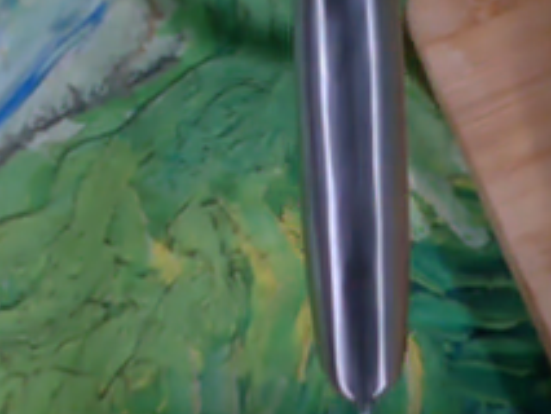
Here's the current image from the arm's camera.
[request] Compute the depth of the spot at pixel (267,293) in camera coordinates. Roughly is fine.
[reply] The spot at pixel (267,293) sits about 0.33 m away.
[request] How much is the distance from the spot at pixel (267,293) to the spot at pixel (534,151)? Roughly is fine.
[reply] Close to 0.08 m.
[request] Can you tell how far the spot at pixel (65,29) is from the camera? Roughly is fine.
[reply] About 0.34 m.
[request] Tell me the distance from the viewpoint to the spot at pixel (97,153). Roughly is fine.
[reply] 0.34 m.
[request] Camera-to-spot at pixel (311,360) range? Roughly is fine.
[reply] Approximately 0.32 m.
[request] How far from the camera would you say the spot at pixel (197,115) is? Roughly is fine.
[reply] Close to 0.34 m.
